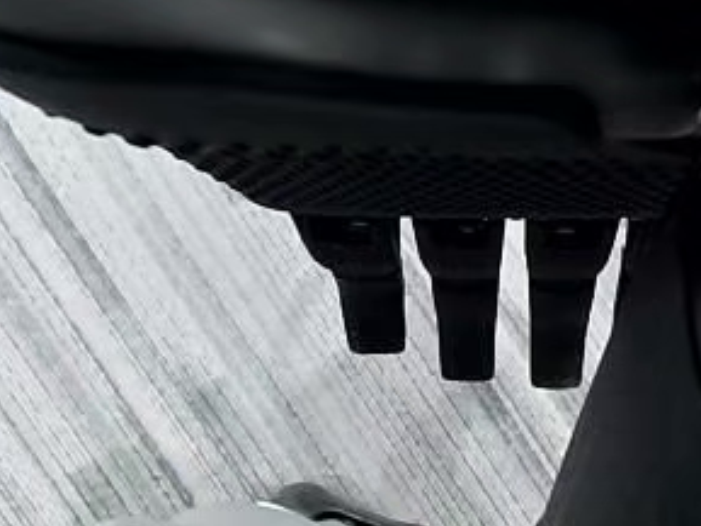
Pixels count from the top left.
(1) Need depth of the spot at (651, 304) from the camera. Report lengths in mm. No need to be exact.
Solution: 62 mm
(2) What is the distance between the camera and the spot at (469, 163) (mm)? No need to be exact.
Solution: 74 mm
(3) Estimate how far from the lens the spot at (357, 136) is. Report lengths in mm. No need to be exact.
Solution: 69 mm
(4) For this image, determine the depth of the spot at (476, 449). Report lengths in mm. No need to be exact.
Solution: 498 mm
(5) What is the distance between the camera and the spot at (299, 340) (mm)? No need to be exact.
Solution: 533 mm
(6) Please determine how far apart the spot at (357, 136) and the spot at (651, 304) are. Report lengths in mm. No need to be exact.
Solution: 30 mm
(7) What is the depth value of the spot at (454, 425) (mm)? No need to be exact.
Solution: 503 mm
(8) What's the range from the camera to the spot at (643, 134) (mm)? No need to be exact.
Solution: 58 mm
